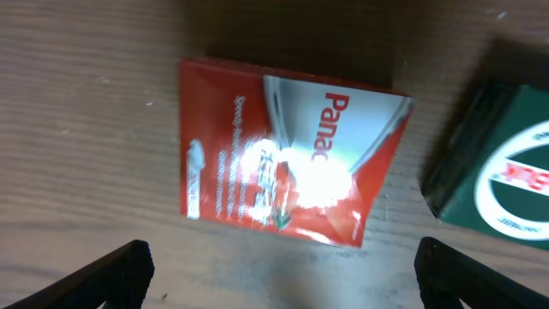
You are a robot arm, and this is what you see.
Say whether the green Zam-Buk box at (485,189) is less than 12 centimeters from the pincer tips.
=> yes
